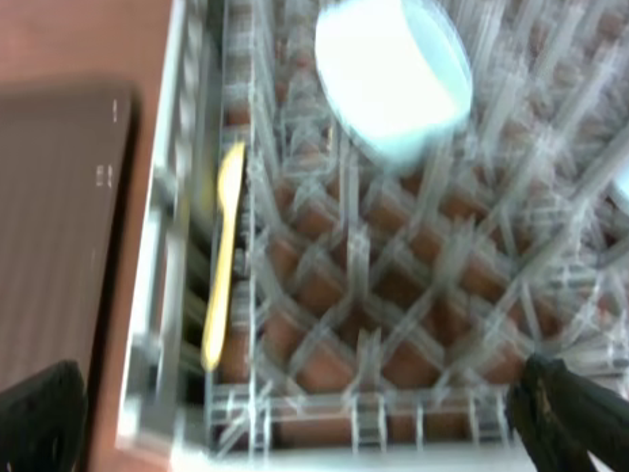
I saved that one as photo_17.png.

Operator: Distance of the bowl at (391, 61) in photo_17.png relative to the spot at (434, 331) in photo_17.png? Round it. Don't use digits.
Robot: Seventeen centimetres
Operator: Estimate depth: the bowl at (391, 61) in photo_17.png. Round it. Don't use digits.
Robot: Twenty-five centimetres
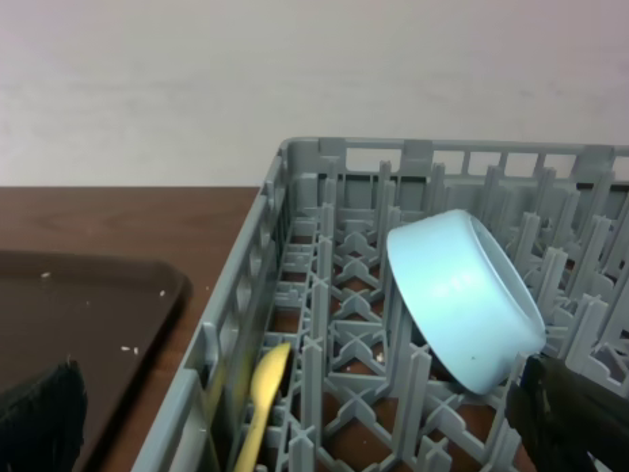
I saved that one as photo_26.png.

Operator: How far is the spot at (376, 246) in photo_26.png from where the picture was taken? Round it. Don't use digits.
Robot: Forty-eight centimetres
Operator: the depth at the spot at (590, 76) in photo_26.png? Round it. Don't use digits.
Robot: Fifty-five centimetres
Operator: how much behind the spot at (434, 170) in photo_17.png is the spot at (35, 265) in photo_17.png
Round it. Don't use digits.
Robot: Six centimetres
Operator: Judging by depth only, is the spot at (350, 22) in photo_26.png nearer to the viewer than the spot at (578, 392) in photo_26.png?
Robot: No
